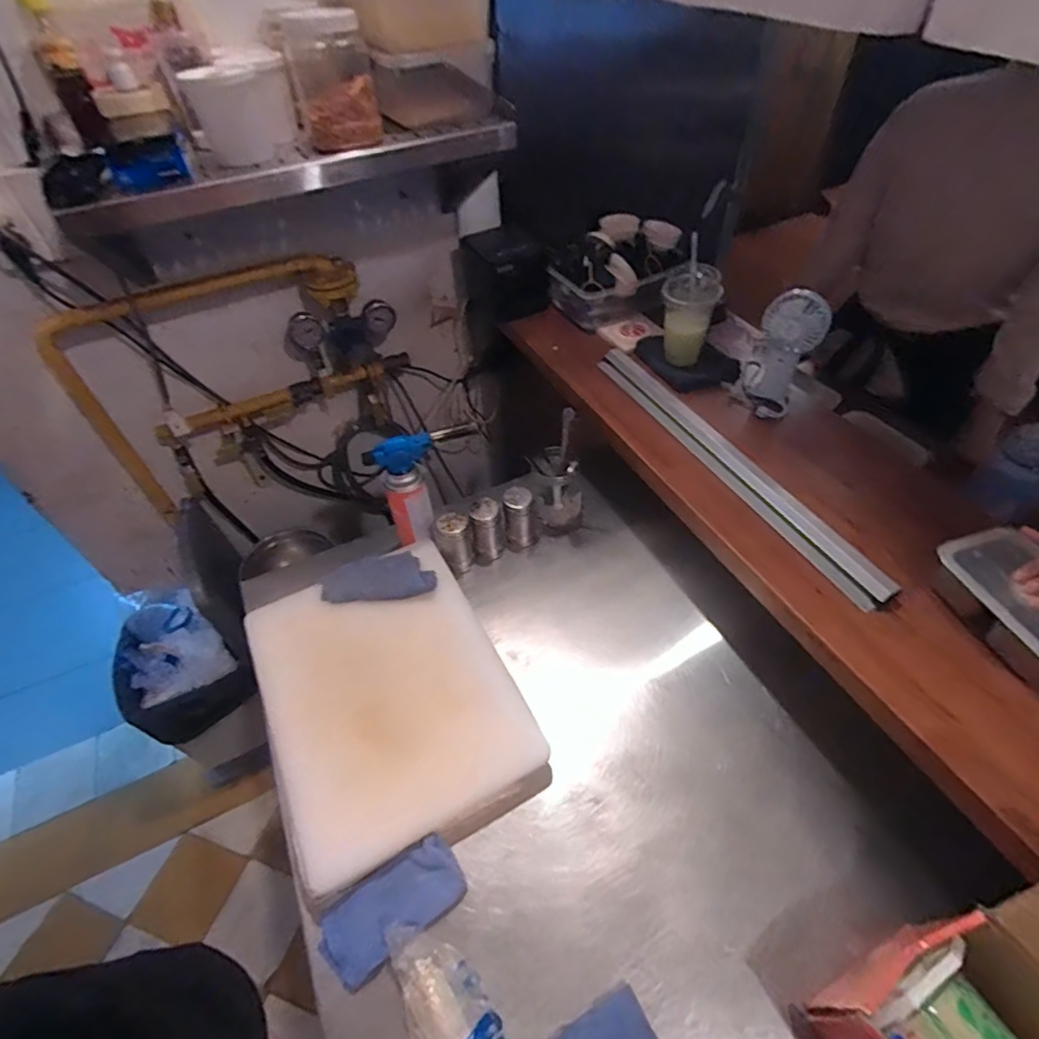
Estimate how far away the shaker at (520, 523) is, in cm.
93.8
